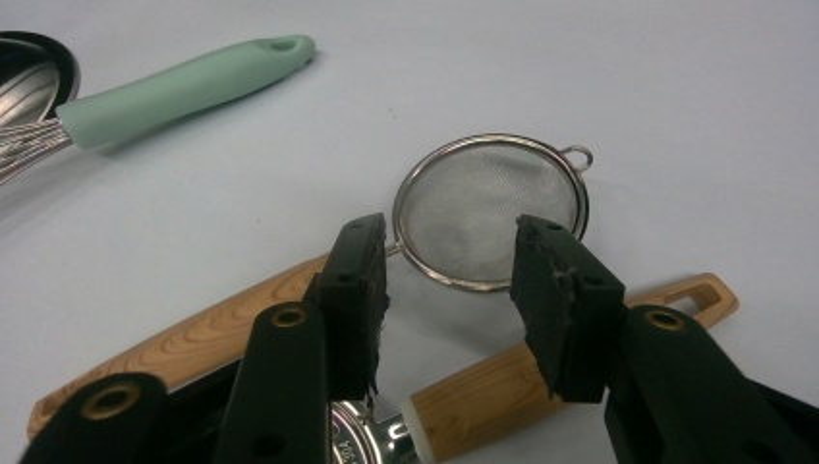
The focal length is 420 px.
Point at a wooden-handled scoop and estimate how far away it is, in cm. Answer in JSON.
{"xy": [499, 385], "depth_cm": 12.8}
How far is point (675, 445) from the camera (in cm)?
5.0
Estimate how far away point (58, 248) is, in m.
0.188
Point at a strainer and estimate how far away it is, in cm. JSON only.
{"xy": [493, 178], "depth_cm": 18.9}
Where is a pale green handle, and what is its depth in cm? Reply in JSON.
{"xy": [103, 118], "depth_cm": 20.0}
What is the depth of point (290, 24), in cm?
25.8
